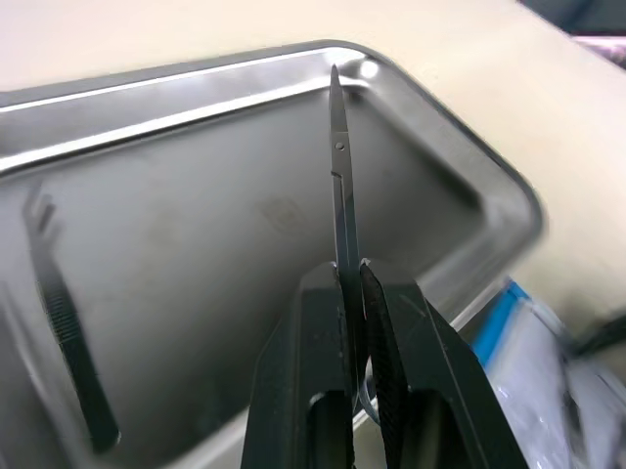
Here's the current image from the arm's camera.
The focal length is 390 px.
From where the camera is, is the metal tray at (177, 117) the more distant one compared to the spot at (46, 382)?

Yes

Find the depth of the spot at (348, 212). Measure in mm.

102 millimeters

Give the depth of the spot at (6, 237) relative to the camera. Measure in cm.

16.1 centimeters

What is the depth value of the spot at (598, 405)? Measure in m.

0.196 meters

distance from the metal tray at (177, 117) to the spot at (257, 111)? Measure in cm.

5.5 centimeters

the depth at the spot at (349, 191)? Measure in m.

0.105 meters

